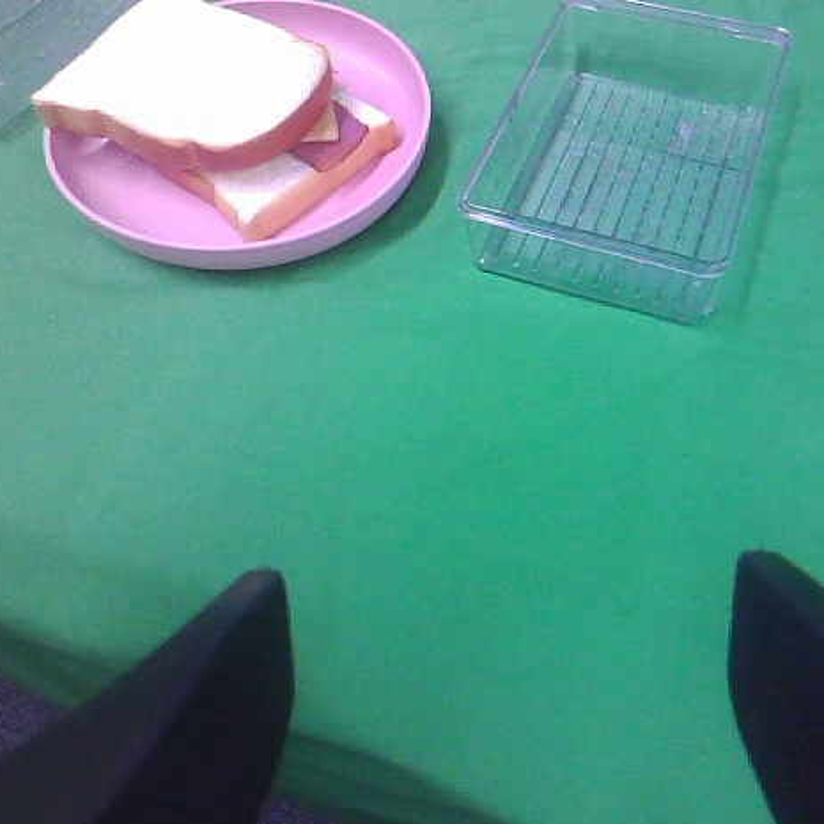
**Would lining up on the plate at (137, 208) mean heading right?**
Nope

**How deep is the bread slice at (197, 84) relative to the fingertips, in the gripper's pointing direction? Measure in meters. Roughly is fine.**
0.40 m

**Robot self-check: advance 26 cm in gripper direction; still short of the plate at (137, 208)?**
Yep

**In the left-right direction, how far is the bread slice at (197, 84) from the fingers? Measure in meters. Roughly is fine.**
Left: 0.15 m

